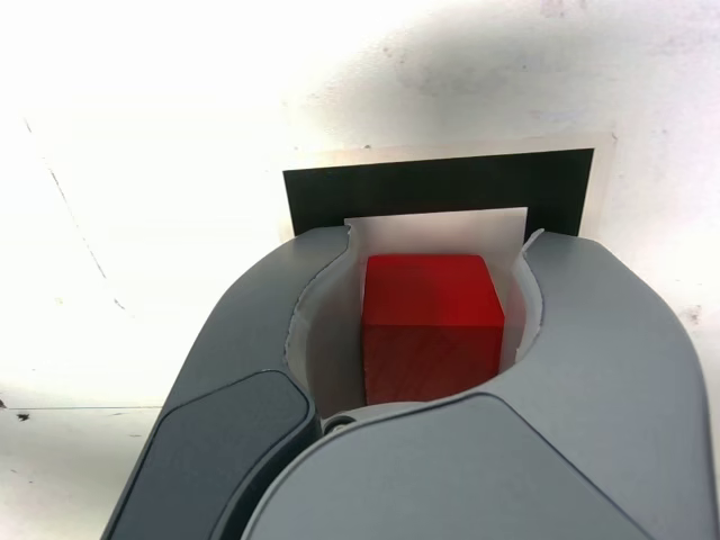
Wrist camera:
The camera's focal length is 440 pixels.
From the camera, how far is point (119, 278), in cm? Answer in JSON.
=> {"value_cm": 17.0}
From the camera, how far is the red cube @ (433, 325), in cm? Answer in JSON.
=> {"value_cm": 12.1}
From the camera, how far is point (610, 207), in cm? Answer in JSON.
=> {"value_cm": 14.3}
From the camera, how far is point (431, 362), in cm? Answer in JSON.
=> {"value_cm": 12.6}
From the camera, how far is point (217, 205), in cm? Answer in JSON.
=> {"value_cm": 15.1}
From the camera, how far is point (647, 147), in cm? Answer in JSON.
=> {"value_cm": 13.3}
